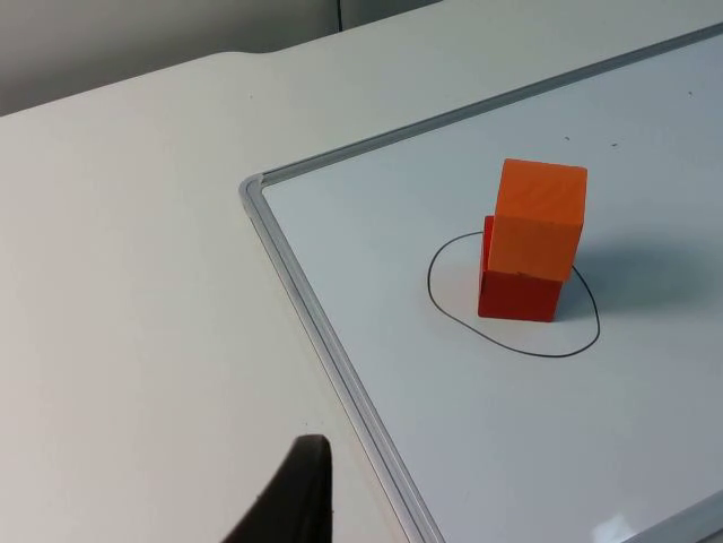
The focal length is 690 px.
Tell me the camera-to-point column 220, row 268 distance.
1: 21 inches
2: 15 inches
1
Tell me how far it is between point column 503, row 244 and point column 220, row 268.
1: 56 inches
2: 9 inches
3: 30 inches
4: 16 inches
2
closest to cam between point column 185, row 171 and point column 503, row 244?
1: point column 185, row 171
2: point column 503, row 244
2
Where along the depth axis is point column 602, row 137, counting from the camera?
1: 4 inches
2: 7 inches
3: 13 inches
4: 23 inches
4
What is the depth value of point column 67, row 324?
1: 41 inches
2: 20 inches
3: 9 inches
2
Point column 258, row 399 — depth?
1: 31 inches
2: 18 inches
2
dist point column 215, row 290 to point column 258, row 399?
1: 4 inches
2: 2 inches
1
